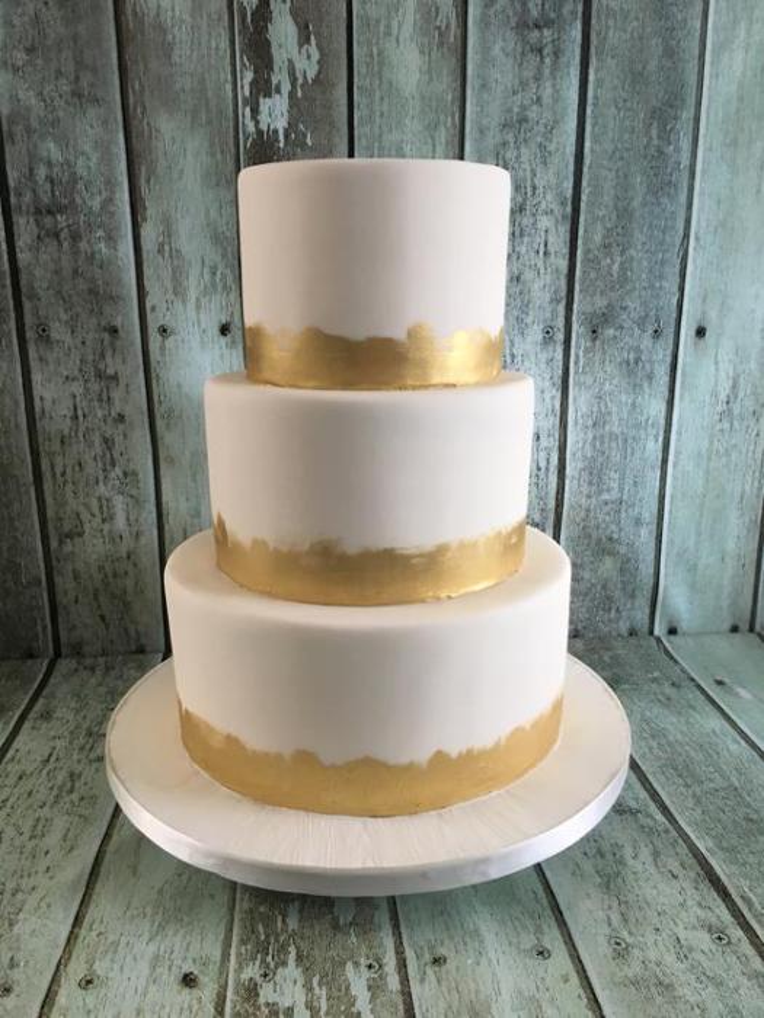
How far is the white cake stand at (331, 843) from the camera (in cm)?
59.3
